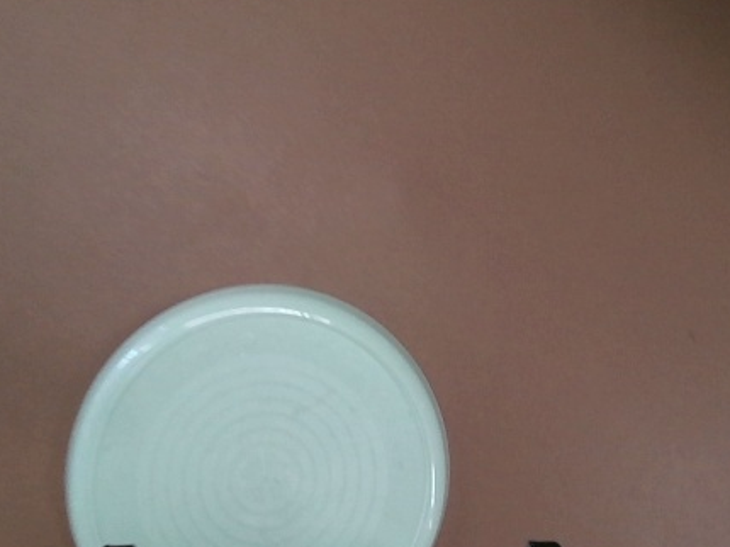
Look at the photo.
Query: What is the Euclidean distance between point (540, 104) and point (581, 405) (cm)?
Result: 16.3
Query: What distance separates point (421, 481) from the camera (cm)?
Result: 30.5
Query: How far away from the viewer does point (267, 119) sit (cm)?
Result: 33.9
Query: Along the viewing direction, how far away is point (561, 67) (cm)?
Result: 36.8
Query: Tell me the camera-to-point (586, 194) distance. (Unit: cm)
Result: 35.8
